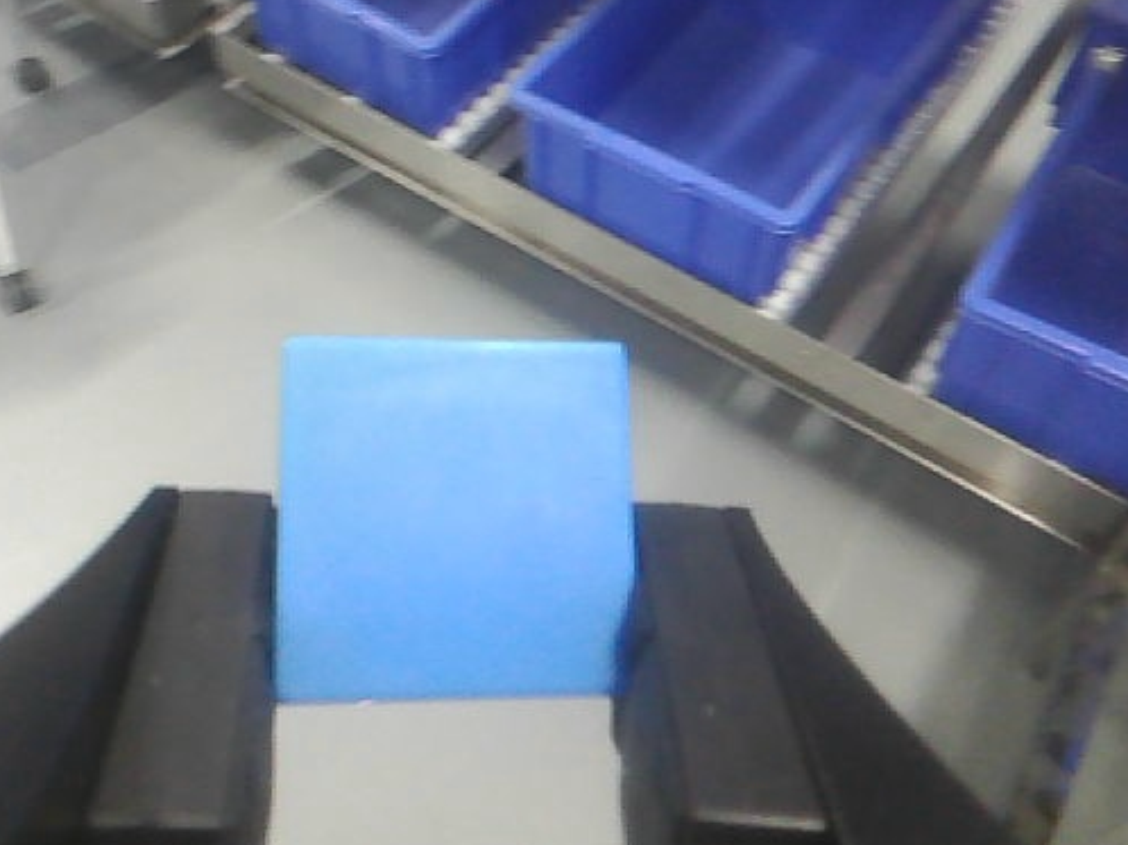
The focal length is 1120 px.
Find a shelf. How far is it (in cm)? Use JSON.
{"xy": [694, 320], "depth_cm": 125.9}
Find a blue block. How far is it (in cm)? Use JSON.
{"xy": [449, 517], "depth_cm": 12.0}
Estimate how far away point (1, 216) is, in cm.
136.0
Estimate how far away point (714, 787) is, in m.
0.085
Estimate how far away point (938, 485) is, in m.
1.329
